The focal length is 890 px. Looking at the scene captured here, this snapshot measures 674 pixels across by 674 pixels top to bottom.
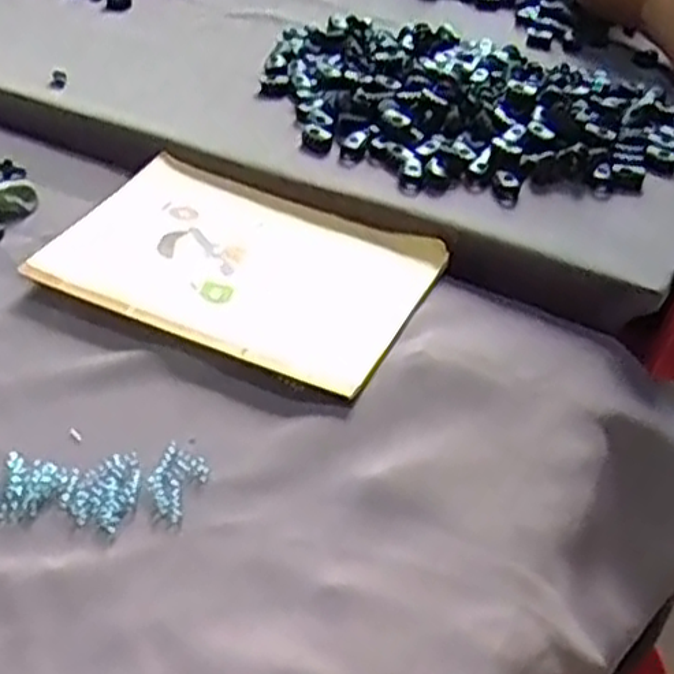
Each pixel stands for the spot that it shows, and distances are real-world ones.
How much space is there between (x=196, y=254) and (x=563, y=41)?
41.6 centimetres

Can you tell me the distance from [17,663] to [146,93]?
441mm

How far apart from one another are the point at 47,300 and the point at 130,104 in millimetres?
214

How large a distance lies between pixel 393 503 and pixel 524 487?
64mm

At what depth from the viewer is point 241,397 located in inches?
18.01

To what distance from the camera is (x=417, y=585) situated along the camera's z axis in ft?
1.23

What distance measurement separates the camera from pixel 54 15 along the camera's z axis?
2.471ft

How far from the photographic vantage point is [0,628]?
1.175 ft

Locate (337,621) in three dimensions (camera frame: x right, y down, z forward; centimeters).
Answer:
(0.0, 11.4, 35.6)

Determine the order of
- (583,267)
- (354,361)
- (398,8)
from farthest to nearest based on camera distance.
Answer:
(398,8), (583,267), (354,361)

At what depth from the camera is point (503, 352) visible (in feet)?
1.56

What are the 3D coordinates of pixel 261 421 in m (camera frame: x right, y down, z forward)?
(-0.038, 0.042, 0.444)

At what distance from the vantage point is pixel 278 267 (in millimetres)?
521

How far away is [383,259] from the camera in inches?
20.92

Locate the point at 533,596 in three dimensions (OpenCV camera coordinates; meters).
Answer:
(0.086, 0.113, 0.384)

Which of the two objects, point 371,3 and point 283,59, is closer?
point 283,59

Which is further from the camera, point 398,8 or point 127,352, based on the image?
point 398,8

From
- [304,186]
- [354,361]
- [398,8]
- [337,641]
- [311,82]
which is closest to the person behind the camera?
[337,641]

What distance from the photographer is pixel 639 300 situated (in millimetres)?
506

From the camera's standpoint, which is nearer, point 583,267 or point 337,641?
point 337,641

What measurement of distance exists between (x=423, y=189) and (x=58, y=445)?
275 mm

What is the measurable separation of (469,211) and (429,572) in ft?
0.83

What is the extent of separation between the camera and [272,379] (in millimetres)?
460
